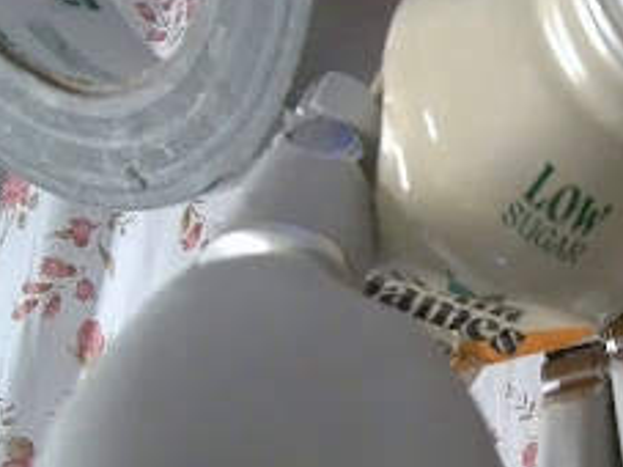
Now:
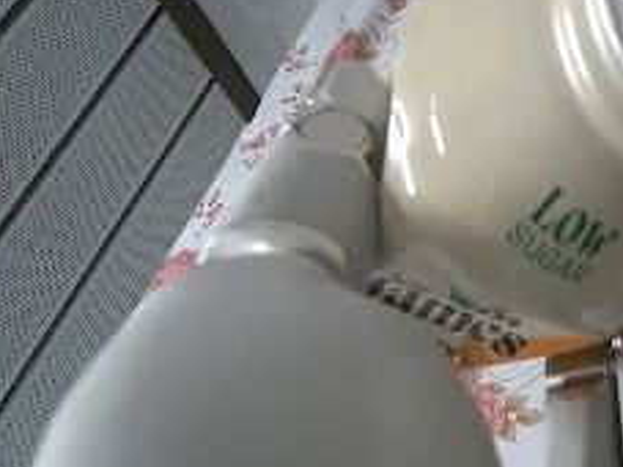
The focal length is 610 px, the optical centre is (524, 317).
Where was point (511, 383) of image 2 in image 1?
hidden
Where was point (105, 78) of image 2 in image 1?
out of view
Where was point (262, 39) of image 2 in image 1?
out of view
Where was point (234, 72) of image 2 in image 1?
out of view
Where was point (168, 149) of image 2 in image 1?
out of view
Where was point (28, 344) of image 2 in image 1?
out of view
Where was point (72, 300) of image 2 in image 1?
out of view
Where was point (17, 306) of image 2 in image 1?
out of view
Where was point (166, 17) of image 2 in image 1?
out of view
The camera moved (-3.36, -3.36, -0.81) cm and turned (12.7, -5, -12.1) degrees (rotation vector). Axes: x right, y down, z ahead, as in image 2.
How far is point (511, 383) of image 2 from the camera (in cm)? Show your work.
Same point in image 1: hidden, so can't triangulate
Depth by eye ~ 57.5 cm
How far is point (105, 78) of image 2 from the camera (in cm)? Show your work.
Same point in image 1: out of view, so can't triangulate
Depth by eye ~ 125.4 cm
